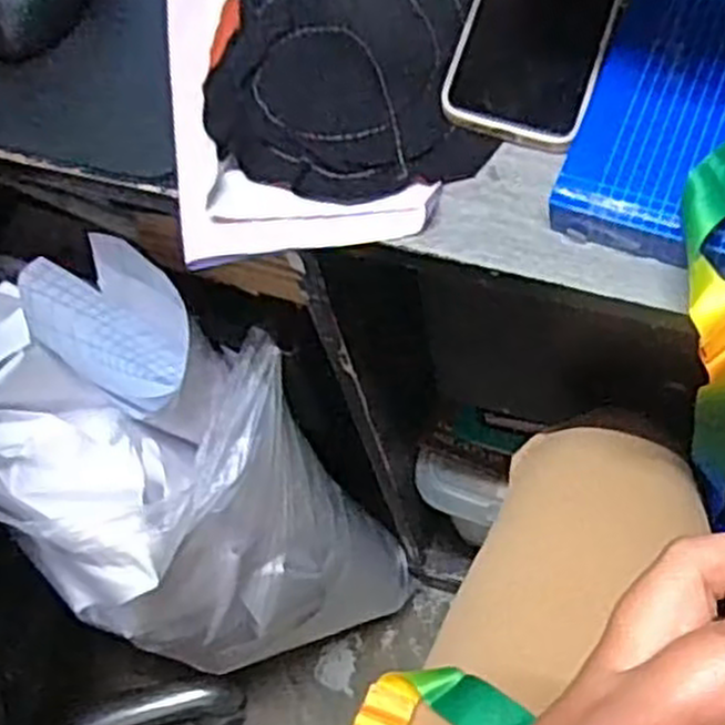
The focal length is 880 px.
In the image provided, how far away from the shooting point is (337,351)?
57.9cm

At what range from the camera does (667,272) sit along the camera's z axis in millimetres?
428

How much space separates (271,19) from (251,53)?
0.94 inches

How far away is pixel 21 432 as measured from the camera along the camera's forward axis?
0.661 m

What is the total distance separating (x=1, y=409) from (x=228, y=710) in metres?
0.494

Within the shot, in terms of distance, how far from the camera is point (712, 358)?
0.400m

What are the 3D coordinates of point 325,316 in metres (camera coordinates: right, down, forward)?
(-0.019, -0.024, 0.543)

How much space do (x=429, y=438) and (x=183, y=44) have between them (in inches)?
14.94

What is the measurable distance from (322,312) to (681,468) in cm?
25.8

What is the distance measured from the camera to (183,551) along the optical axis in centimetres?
61.9

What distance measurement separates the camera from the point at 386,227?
1.505 feet

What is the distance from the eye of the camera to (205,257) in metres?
0.474

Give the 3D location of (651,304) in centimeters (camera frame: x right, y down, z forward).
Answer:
(13.9, -2.8, 41.8)

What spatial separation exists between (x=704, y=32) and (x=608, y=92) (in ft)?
0.200

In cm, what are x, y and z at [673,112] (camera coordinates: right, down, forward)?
(15.4, -12.1, 44.0)

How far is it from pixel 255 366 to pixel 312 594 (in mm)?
244

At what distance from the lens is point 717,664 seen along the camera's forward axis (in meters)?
0.173

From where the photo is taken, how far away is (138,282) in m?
0.625
